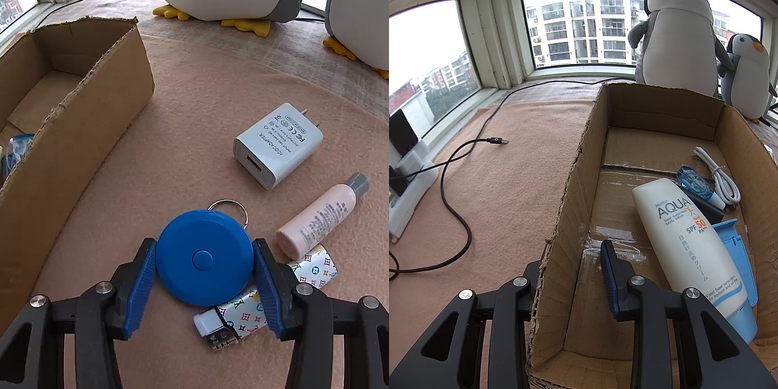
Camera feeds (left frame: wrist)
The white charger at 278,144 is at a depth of 5 in.
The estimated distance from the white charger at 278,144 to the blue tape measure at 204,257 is 3 in.
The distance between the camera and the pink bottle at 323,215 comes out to 4 in.
